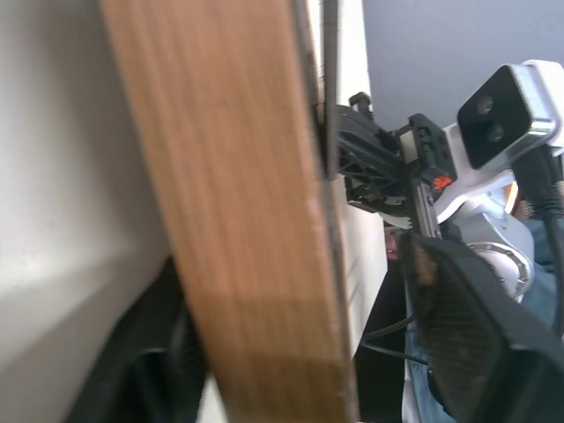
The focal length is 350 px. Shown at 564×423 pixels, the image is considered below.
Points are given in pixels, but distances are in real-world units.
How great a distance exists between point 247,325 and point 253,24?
50 mm

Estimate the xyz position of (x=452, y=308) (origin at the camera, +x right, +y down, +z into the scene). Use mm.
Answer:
(35, 20, 70)

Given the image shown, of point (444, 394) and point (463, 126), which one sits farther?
point (463, 126)

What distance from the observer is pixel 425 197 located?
0.172 metres

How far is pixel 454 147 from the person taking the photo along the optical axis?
0.194 metres

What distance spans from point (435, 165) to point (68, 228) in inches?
6.22

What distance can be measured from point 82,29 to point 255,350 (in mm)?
75

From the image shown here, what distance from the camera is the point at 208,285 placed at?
0.062 meters

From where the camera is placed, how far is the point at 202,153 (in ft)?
0.190

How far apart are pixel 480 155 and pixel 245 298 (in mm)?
163

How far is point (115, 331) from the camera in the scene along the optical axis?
0.213 feet

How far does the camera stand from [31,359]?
63 mm

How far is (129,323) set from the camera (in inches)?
2.55

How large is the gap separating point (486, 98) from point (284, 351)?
0.544 feet

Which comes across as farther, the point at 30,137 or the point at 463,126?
the point at 463,126

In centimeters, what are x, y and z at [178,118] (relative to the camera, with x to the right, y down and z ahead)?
(-1.7, -1.6, 5.7)

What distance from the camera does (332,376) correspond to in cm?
6.5

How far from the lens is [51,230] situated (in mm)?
64

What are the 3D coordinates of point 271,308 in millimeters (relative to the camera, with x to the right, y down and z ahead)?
(-2, 17, 61)

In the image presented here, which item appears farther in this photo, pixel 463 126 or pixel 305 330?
pixel 463 126

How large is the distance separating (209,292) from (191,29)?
44 millimetres
